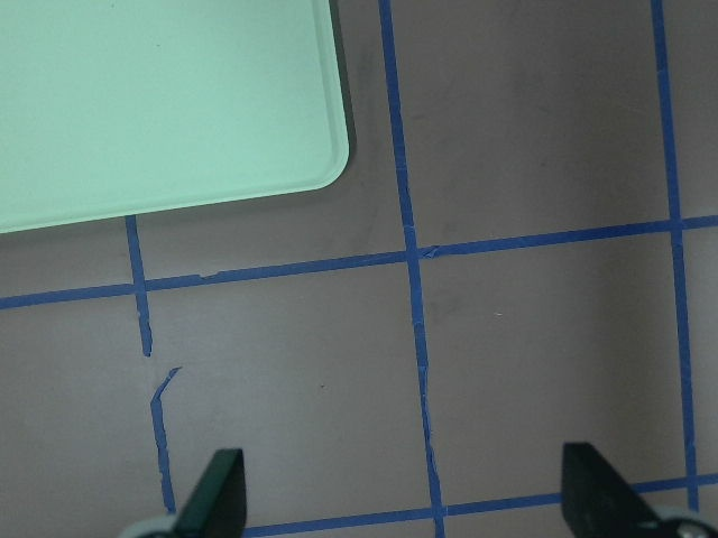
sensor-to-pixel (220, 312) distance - 46 cm.
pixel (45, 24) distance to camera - 43 cm.
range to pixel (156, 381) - 47 cm.
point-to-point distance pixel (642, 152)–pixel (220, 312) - 40 cm.
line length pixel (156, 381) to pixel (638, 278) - 44 cm.
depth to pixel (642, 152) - 45 cm.
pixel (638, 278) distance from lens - 46 cm.
